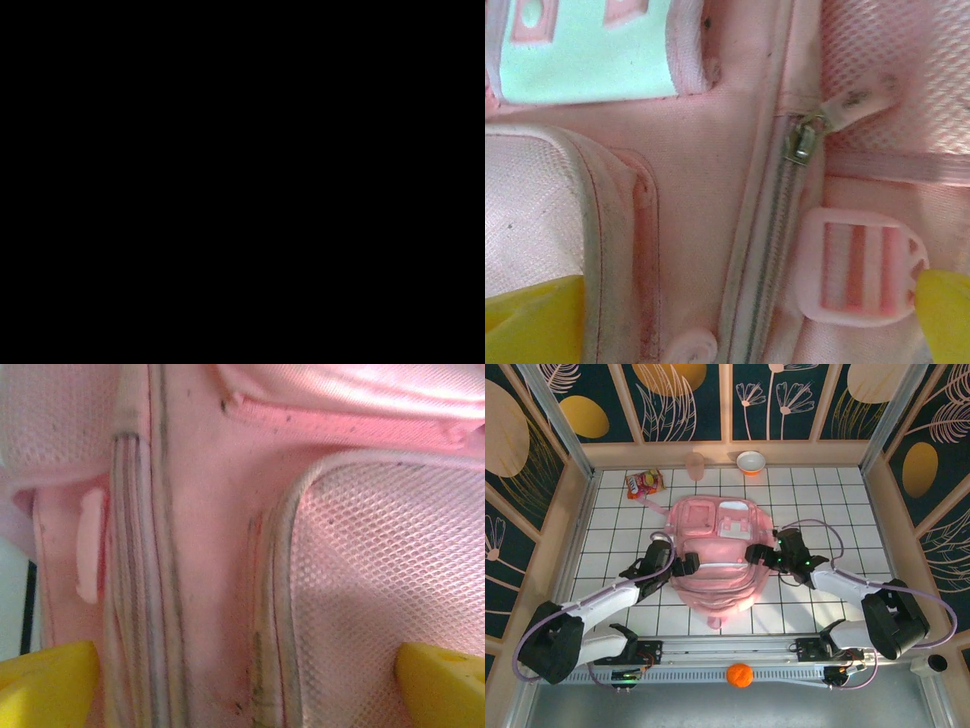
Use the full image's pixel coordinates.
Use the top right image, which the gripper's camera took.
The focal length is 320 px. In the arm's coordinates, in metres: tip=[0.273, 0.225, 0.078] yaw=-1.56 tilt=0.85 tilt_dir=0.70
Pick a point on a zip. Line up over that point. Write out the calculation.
Zip: pixel (802, 139)
Going straight down, the gripper lands at: (762, 288)
Error right in the image ≈ 0.015 m
Error up in the image ≈ 0.043 m
Image right, in the arm's axes = (cos(yaw), sin(yaw)) = (cos(-1.56), sin(-1.56)) = (0.011, -1.000)
Image up, in the arm's axes = (-sin(yaw), cos(yaw)) = (1.000, 0.011)
Move = error right × image right + error up × image up = 0.015 × (0.011, -1.000) + 0.043 × (1.000, 0.011) = (0.043, -0.015) m
New position = tip + move = (0.273, 0.225) + (0.043, -0.015) = (0.316, 0.210) m
Length of the move = √(0.043² + (-0.015)²) = 0.046 m
Lined up to begin with (within 0.02 m)? 0.046 ≥ 0.02, so no
